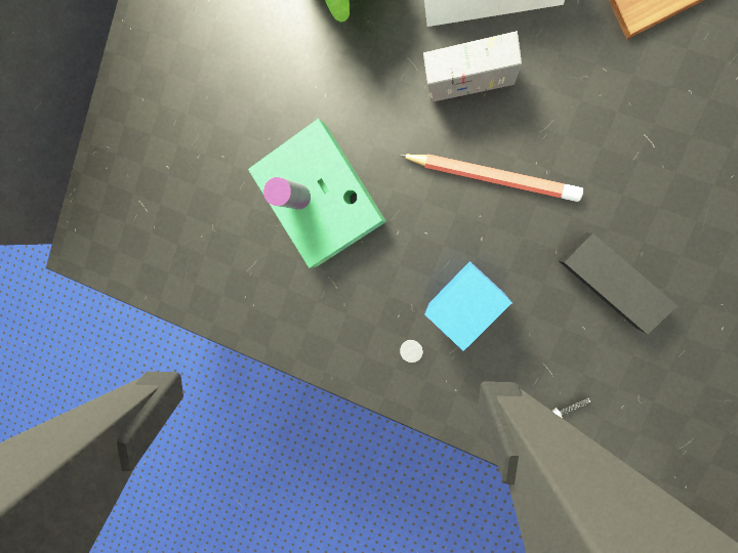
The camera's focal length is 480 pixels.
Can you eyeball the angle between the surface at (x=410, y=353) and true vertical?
90 deg
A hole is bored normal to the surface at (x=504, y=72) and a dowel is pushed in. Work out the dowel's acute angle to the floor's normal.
89 deg
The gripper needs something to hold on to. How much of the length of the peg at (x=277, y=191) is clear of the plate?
48 millimeters
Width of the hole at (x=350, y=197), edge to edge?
12 millimeters
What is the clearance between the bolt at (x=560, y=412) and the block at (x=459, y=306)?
93 millimeters
